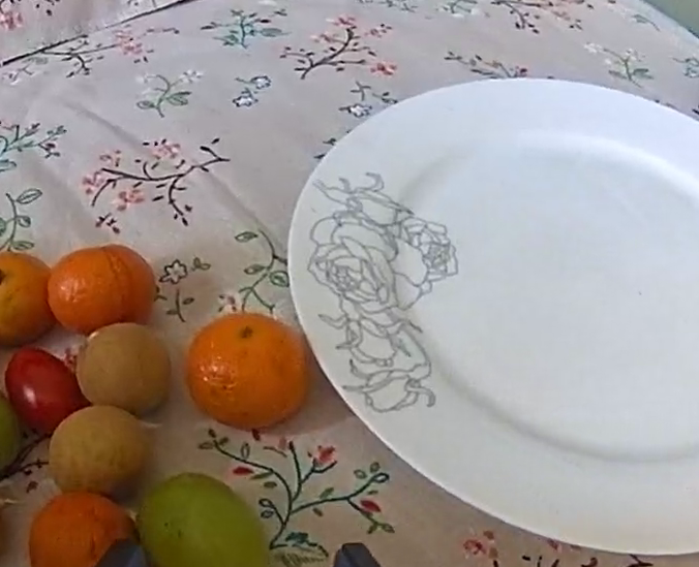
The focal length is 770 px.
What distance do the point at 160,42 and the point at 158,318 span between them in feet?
0.584

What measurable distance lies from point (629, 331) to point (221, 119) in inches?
7.15

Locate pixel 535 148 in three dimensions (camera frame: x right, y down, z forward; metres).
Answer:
(0.075, -0.055, 0.300)

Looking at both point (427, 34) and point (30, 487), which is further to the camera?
point (427, 34)

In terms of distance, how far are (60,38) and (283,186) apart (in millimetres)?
179

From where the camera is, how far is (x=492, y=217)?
0.274m

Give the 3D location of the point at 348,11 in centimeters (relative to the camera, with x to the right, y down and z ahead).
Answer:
(0.3, -14.1, 38.2)

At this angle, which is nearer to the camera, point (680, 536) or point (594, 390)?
point (680, 536)

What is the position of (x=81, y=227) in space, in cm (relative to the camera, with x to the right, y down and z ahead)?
(-9.9, -2.2, 27.5)

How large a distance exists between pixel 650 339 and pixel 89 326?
17.9 cm

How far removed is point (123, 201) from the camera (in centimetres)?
28.3

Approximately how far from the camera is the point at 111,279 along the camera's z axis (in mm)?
227

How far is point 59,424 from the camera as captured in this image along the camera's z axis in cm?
19.5

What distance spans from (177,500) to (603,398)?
0.129m

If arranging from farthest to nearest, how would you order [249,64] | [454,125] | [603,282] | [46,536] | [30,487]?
[249,64] → [454,125] → [603,282] → [30,487] → [46,536]

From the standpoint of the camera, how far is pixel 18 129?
0.320m

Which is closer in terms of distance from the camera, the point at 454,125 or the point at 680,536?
the point at 680,536

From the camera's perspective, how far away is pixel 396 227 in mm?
266

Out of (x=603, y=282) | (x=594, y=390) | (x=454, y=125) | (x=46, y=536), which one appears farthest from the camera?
(x=454, y=125)

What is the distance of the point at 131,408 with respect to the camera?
20.9cm

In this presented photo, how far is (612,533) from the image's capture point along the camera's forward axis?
0.183 metres

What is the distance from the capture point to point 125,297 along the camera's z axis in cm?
22.7

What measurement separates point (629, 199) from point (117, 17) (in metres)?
0.275
